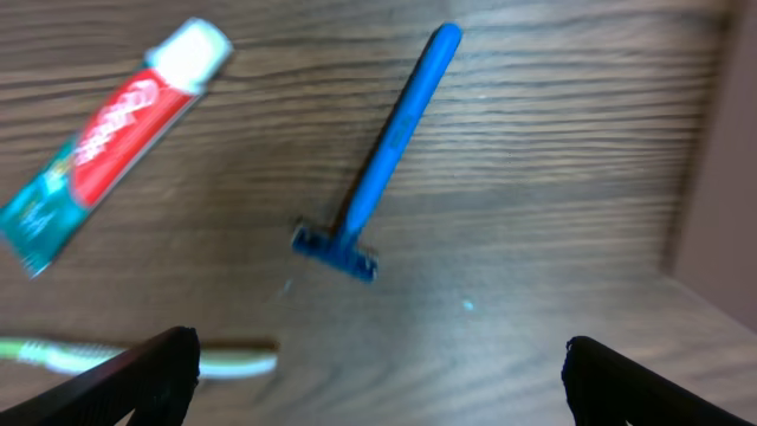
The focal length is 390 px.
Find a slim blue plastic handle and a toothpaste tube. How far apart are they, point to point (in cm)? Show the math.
Slim blue plastic handle: pixel (434, 60), depth ~ 15.0 cm
Toothpaste tube: pixel (43, 214), depth ~ 17.1 cm
Offset in the image plane ~ 18.3 cm
Depth offset = 17.1 - 15.0 = 2.1 cm
Straight-line distance = sqrt(offset in the image plane**2 + depth offset**2) = sqrt(18.3**2 + 2.1**2) = 18.4 cm
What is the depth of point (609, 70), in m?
0.157
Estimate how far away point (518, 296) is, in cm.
19.0
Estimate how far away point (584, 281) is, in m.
0.186
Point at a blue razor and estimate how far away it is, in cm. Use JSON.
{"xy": [335, 250], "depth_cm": 17.2}
